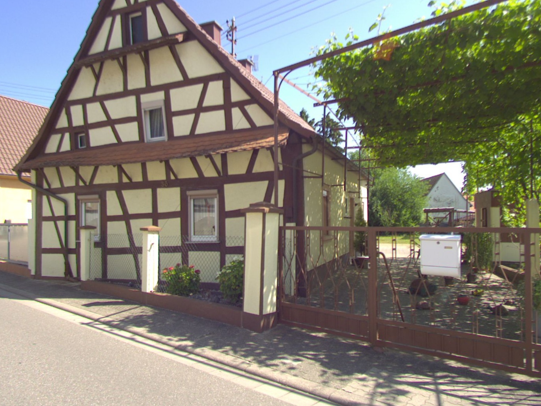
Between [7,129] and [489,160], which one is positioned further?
[7,129]

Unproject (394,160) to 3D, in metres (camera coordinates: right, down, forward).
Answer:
(4.48, -1.49, 14.50)

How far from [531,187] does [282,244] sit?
6.97 metres

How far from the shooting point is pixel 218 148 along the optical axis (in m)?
7.78

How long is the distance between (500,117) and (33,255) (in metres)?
11.6

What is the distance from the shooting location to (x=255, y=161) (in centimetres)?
800

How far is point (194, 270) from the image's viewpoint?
27.3 feet

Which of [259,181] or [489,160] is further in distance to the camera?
[489,160]

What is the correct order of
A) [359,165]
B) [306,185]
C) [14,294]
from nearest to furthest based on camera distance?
1. [306,185]
2. [14,294]
3. [359,165]

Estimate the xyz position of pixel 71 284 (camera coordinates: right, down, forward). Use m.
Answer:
(-4.91, 1.94, 9.31)

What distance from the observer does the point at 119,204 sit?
29.7 ft

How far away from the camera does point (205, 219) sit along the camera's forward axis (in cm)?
867

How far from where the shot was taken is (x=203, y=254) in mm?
8242

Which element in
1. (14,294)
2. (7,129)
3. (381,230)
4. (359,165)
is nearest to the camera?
(381,230)

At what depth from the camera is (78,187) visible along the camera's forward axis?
9.40m

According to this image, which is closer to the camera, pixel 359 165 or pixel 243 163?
pixel 243 163

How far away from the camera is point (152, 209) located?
8.75 m

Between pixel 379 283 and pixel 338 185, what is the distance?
114 inches

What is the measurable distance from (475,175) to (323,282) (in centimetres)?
861

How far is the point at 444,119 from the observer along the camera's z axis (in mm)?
8980

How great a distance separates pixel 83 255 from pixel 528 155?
1067 centimetres

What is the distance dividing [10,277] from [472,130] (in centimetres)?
1329

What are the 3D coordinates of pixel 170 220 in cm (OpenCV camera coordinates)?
(-221, 37, 852)
